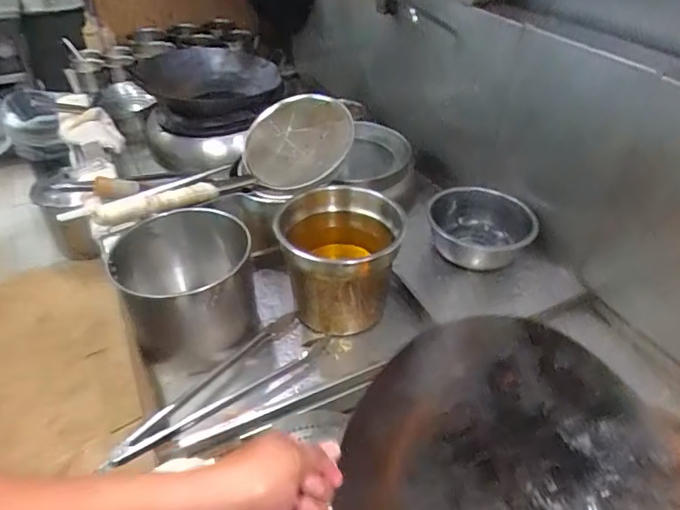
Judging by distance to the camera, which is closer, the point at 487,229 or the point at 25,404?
the point at 487,229

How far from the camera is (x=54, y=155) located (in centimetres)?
228.1

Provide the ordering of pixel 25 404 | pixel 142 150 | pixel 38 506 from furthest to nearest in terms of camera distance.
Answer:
pixel 25 404
pixel 142 150
pixel 38 506

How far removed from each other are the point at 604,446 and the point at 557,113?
800 millimetres

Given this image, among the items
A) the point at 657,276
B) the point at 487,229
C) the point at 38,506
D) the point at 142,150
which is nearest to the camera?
the point at 38,506

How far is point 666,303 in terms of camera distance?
3.306 feet

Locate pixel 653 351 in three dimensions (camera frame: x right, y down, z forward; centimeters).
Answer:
(62.3, 19.2, 100.1)

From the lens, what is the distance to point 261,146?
118.4 cm

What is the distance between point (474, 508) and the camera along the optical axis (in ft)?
1.85

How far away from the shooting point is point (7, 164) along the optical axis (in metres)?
2.44

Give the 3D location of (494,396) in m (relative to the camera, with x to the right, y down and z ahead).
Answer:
(0.197, 0.181, 0.643)

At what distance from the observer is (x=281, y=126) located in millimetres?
1178

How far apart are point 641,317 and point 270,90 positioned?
3.931 feet

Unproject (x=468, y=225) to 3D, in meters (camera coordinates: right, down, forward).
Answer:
(0.316, -0.072, 1.236)

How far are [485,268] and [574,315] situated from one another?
20.5cm

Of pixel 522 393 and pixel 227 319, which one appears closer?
pixel 522 393

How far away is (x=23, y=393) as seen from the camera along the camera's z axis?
1.82 metres

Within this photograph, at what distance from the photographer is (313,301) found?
891 mm

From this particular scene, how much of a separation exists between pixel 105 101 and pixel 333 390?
5.163 ft

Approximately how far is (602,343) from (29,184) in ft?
8.04

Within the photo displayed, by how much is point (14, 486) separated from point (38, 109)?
2108 millimetres

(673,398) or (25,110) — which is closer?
(673,398)

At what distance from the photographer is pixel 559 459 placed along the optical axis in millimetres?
651
